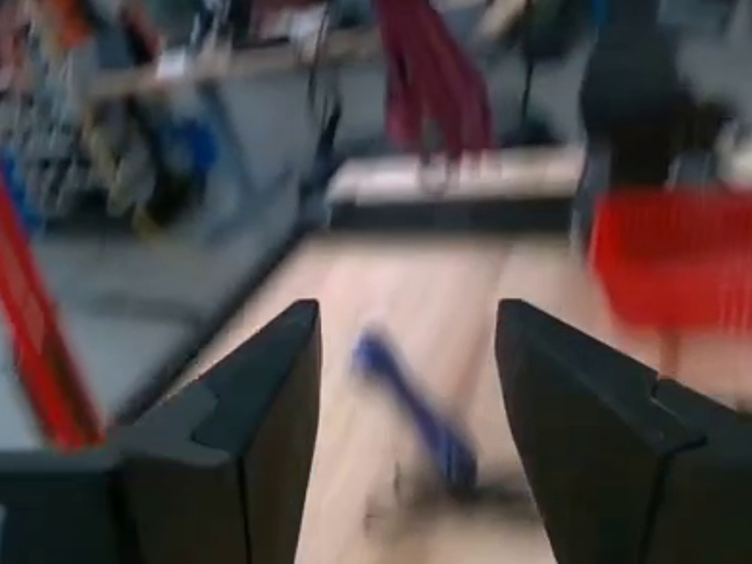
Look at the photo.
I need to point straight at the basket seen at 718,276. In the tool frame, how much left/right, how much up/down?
9.0 inches right, 4.6 inches down
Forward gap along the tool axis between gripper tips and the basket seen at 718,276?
10.9 inches
